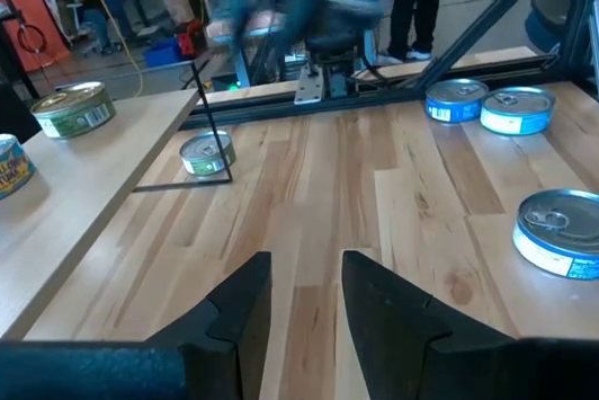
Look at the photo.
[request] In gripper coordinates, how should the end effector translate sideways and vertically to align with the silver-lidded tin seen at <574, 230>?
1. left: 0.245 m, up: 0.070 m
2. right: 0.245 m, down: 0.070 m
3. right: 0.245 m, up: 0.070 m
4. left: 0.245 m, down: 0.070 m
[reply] 2
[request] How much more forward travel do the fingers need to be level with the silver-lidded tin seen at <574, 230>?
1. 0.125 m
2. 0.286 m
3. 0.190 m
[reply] 3
